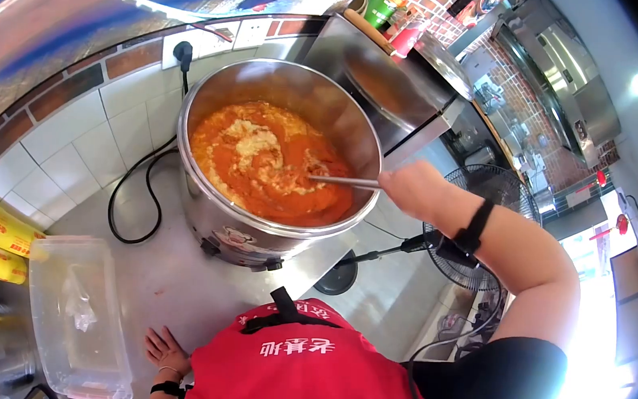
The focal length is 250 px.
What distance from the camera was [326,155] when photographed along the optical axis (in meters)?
0.66

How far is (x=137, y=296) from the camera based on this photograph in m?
0.49

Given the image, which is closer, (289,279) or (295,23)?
(295,23)

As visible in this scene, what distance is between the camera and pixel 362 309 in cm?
165.3

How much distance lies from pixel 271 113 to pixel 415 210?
47.9 centimetres

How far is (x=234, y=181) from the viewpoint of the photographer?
485mm

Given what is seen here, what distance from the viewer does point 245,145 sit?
54.7 centimetres

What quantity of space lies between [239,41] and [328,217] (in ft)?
1.50

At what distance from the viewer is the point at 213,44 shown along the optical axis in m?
0.43

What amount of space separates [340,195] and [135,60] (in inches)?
20.74

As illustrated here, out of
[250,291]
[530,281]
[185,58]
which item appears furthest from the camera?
[250,291]

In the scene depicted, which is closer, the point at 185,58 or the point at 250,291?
the point at 185,58

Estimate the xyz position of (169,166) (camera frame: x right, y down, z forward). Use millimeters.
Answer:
(-440, -103, 630)

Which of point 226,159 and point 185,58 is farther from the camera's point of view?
point 226,159

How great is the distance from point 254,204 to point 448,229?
354 millimetres

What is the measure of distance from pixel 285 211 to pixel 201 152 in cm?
22.3

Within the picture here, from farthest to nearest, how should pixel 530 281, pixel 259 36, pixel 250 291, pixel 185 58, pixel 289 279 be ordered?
1. pixel 289 279
2. pixel 250 291
3. pixel 259 36
4. pixel 185 58
5. pixel 530 281

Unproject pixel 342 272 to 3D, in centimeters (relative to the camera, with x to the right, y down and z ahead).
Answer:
(16.3, 49.0, 162.3)

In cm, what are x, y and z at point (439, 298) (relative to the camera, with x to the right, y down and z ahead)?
(115.1, 91.4, 199.6)

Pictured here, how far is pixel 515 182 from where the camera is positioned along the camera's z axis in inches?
95.96

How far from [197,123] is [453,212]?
539mm

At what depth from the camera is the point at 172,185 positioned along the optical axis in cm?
62.7

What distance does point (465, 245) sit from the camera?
27.8 centimetres
